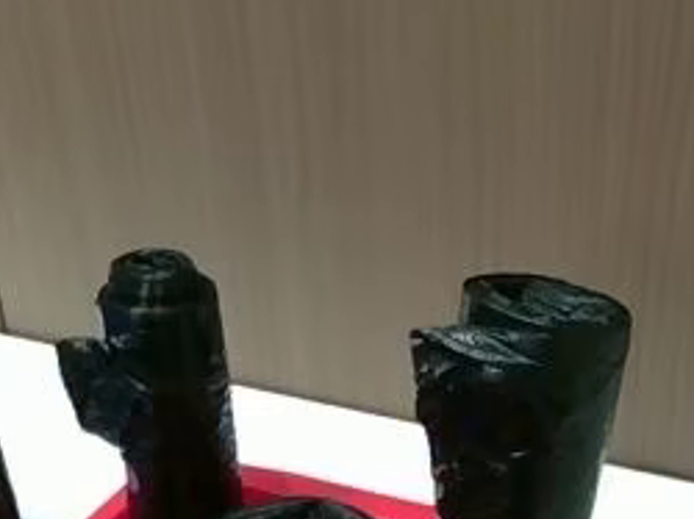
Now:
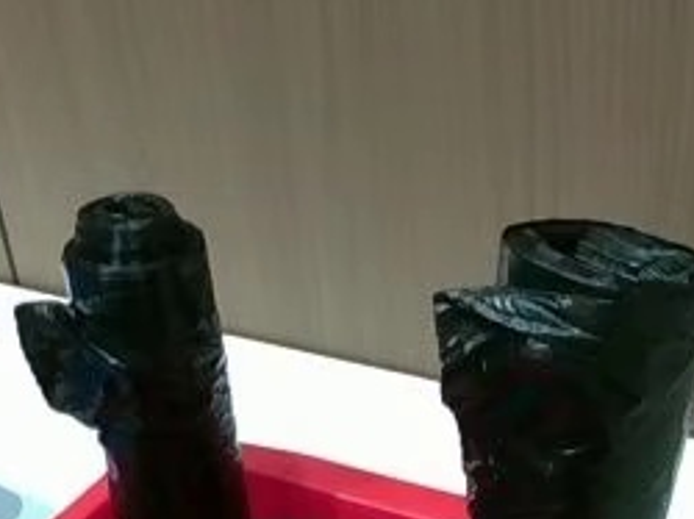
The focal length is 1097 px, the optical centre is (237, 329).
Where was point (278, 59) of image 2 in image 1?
[258, 133]
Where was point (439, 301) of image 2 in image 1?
[415, 336]
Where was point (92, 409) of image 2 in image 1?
[119, 428]
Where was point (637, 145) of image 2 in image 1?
[568, 213]
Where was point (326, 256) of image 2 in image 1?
[297, 307]
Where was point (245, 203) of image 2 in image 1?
[224, 259]
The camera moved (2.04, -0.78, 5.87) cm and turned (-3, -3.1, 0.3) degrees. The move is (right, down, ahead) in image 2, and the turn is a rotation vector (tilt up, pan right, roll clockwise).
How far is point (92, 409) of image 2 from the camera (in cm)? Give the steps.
In image 1: (119, 428)
Lens distortion: small
With the camera's turn undone = (119, 428) rotated by (3, 3.1, -0.3) degrees = (179, 370)
Parallax in x = 179 - 92 = 87 px
Pixels from centre = 179 - 237 = -58 px
Depth = (focal length × move right - pixels from centre × move ahead) / parallax = (1097 × 2.04 - (-58) × 5.87) / 87 = (2237.88 - (-340.46)) / 87 = 2578.34 / 87 = 29.6 cm
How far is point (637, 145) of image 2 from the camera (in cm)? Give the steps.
In image 1: (568, 213)
Lens distortion: small
With the camera's turn undone = (568, 213) rotated by (3, 3.1, -0.3) degrees = (636, 150)
Parallax in y = 150 - 145 = 5 px, too small to triangulate
Depth ≈ 39.9 cm
